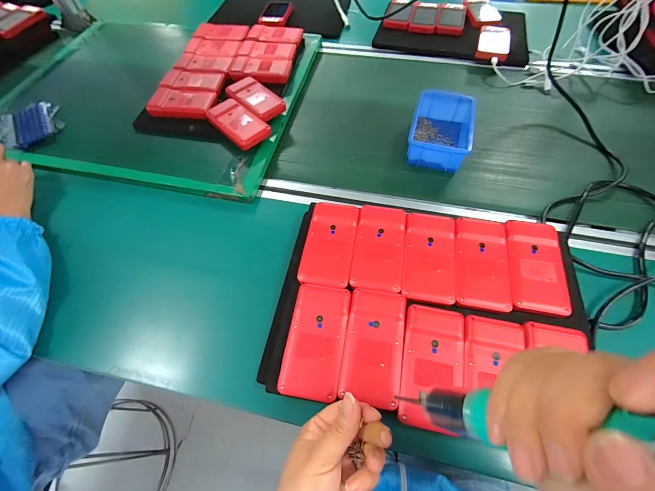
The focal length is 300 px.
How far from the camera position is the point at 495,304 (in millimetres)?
348

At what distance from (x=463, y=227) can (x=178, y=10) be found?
4.905 ft

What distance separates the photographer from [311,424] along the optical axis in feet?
0.883

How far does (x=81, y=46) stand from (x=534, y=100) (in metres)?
1.118

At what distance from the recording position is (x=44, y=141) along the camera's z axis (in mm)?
564

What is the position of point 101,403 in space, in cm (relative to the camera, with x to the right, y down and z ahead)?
(-40.2, 28.2, 54.1)

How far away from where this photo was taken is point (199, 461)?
0.982m

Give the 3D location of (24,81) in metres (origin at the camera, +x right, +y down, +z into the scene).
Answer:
(-0.676, -0.366, 0.677)

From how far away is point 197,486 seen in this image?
0.957 meters

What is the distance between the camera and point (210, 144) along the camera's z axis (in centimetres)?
55.5

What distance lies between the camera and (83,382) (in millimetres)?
512

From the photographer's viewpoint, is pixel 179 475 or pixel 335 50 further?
pixel 179 475

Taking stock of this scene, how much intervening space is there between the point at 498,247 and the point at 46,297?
0.606 meters

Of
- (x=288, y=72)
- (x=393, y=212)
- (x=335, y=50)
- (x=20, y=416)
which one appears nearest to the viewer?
(x=393, y=212)

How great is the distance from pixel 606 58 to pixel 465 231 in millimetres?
646

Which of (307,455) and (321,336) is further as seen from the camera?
(321,336)

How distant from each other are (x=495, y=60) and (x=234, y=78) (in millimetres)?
565

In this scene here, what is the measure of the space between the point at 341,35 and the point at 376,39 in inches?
3.60

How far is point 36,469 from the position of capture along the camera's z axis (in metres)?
0.471

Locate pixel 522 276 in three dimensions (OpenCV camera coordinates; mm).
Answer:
(231, 37, 361)

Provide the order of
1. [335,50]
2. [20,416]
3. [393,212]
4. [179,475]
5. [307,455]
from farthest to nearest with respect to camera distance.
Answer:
[179,475], [335,50], [20,416], [393,212], [307,455]

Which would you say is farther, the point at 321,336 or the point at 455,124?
the point at 455,124

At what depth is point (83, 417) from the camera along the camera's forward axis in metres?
0.519
